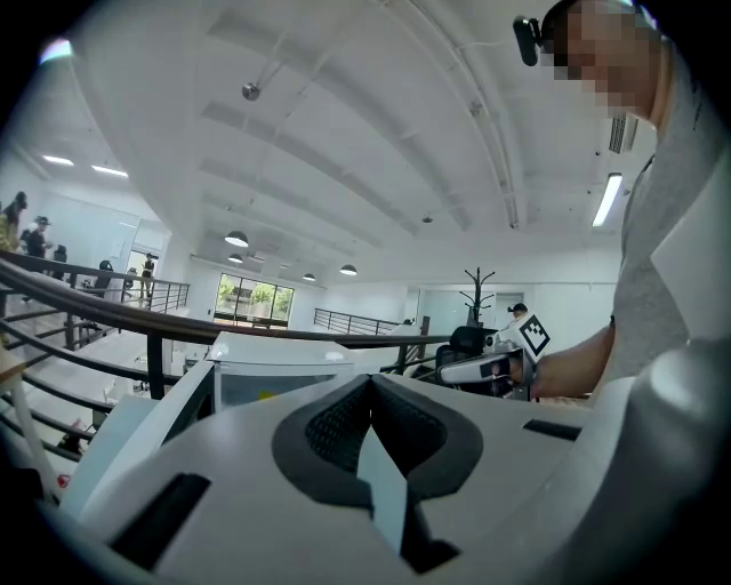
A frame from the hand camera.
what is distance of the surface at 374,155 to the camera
251 centimetres
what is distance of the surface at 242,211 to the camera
388 centimetres
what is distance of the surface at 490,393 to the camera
22 centimetres
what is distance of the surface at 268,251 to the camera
579 centimetres
